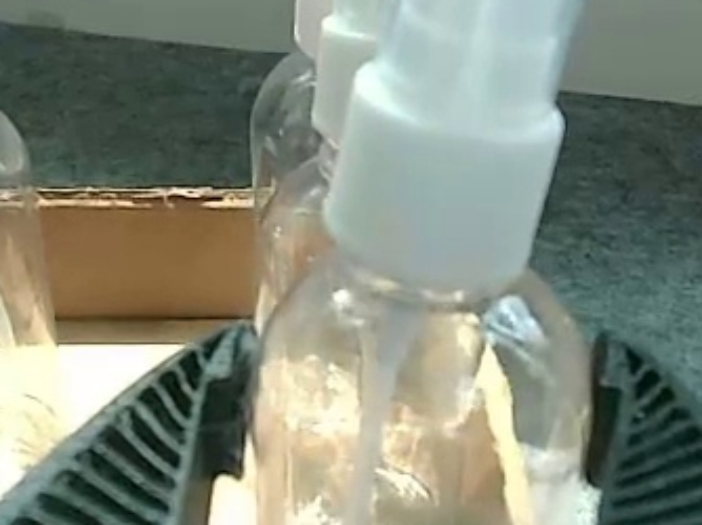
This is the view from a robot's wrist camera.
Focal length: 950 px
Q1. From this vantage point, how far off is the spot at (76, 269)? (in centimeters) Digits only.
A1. 25.9

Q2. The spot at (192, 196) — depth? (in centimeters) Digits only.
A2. 24.6

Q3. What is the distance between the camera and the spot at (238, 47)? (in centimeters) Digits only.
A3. 38.2

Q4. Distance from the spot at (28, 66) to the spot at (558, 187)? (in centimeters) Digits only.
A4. 20.9

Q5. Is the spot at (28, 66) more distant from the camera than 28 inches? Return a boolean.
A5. False

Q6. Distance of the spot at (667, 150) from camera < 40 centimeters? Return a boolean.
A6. True

